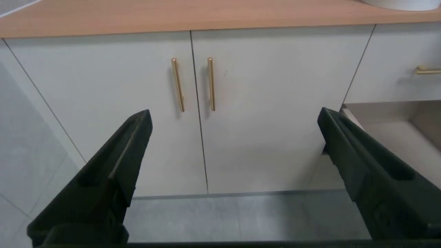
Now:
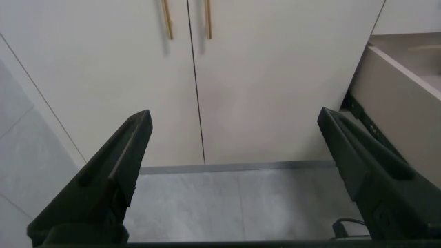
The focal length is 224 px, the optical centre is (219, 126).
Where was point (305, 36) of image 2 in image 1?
[291, 104]
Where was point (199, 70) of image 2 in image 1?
[204, 128]
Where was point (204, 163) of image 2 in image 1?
[207, 193]
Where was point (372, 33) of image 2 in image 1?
[346, 102]
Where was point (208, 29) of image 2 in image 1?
[212, 104]
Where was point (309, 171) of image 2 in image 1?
[300, 197]
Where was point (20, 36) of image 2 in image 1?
[61, 106]
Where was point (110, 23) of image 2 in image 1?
[134, 98]
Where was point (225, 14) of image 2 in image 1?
[226, 91]
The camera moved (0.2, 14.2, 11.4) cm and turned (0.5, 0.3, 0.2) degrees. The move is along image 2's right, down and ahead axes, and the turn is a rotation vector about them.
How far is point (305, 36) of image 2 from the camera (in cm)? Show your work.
In image 1: (291, 104)
Lens distortion: small
With the camera's turn undone = (291, 104) rotated by (-0.5, -0.3, -0.2) degrees = (290, 106)
Shift in y = 106 - 36 = 70 px
Pixels from centre = 106 - 126 = -20 px
Depth = (focal length * move down - pixels from centre * move ahead) / shift = (224 * 14.2 - (-20) * 11.4) / 70 = (3180.8 - (-228)) / 70 = 3408.8 / 70 = 48.7 cm
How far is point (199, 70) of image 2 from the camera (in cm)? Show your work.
In image 1: (204, 128)
Lens distortion: small
With the camera's turn undone = (204, 128) rotated by (-0.5, -0.3, -0.2) degrees = (203, 130)
Shift in y = 130 - 70 = 60 px
Pixels from centre = 130 - 126 = 4 px
Depth = (focal length * move down - pixels from centre * move ahead) / shift = (224 * 14.2 - 4 * 11.4) / 60 = (3180.8 - 45.6) / 60 = 3135.2 / 60 = 52.3 cm
